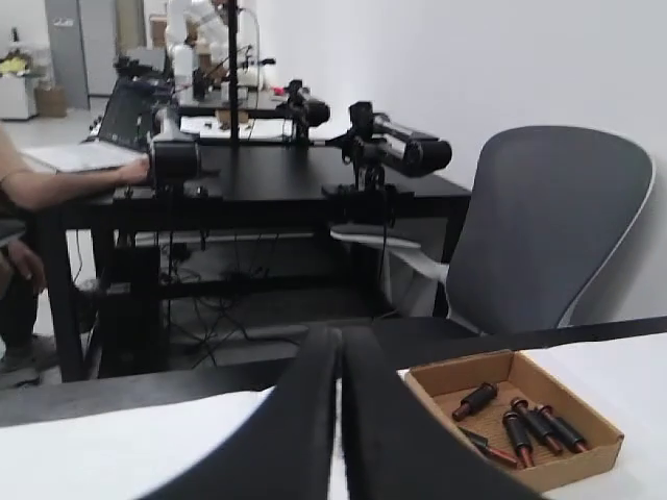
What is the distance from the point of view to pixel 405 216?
144.0cm

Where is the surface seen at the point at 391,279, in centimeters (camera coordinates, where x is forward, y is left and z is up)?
(215.4, -23.9, -21.8)

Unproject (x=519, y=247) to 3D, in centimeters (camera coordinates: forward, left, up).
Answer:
(113.9, -40.8, -4.3)

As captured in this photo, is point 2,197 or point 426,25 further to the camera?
point 426,25

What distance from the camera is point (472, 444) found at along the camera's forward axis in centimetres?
49.7

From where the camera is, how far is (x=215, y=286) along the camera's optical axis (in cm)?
219.9

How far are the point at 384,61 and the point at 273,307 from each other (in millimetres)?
1135

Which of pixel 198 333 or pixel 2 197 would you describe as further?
pixel 198 333

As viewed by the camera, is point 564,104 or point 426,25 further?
point 426,25

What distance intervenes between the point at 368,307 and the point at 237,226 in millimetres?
1107

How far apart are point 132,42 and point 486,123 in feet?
14.358

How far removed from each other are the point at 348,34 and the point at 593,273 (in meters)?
1.826

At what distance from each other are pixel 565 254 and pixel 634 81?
35.8cm

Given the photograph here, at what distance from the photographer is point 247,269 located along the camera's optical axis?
7.967ft

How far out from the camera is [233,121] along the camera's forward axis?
206.3 cm

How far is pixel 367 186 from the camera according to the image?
1406 millimetres

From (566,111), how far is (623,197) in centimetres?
28.3

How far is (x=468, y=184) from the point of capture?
1.543 m

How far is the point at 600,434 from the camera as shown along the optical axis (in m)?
0.503

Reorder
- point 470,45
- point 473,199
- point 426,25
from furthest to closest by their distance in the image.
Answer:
point 426,25, point 470,45, point 473,199

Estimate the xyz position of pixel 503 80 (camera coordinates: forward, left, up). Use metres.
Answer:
(1.381, -0.452, 0.393)

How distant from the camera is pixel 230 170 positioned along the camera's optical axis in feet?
5.282

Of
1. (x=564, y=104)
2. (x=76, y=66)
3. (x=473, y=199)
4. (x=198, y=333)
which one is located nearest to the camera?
(x=564, y=104)
